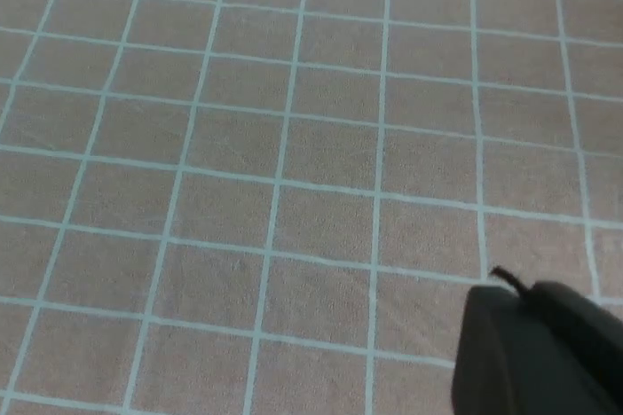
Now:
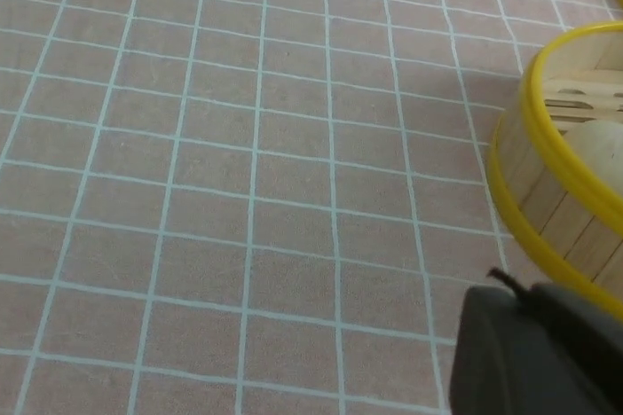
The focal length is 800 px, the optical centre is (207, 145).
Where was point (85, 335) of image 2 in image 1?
[213, 220]
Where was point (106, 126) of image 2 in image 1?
[226, 2]
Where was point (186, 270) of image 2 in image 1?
[315, 153]
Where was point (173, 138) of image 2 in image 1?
[297, 13]
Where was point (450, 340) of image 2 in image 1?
[608, 224]
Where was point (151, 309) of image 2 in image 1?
[279, 194]
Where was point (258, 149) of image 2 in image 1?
[390, 20]
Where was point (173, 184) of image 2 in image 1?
[298, 63]
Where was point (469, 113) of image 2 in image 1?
out of view
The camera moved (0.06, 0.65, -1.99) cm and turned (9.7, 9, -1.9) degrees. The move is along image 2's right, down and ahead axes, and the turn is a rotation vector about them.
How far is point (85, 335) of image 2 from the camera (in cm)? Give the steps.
Match in image 1: (213, 220)
Lens distortion: small
Without the rotation = (213, 220) rotated by (-9.7, -9, 1.9) degrees = (79, 360)
Disparity in y = 360 - 335 = 25 px
Pixels from centre = 360 - 145 = 215 px
Depth = (focal length * move down - pixels from centre * move ahead) / disparity = (800 * 0.65 - 215 * (-1.99)) / 25 = (520 - (-427.85)) / 25 = 947.85 / 25 = 37.9 cm
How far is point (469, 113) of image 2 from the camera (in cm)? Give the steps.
Match in image 1: out of view, so can't triangulate
Depth ≈ 55.0 cm
